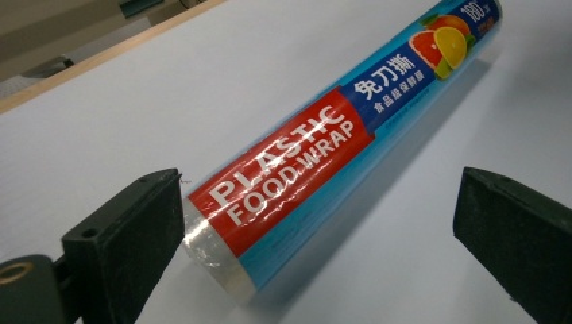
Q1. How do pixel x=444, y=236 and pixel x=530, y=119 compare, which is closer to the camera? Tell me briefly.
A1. Should be pixel x=444, y=236.

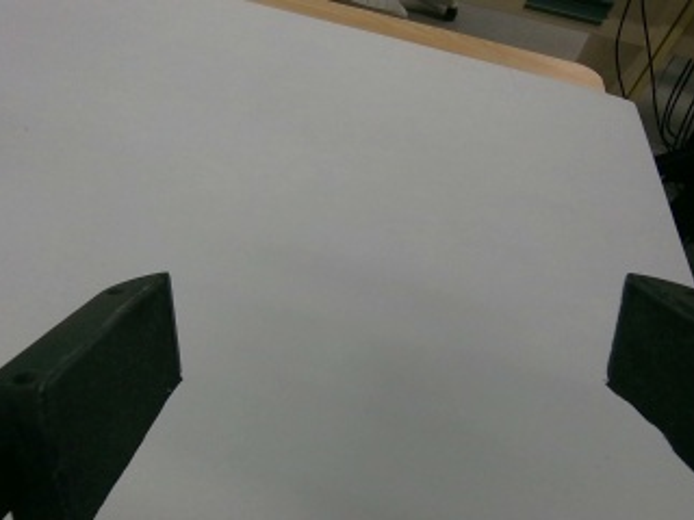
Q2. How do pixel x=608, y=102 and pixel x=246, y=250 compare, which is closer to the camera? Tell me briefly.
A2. Should be pixel x=246, y=250.

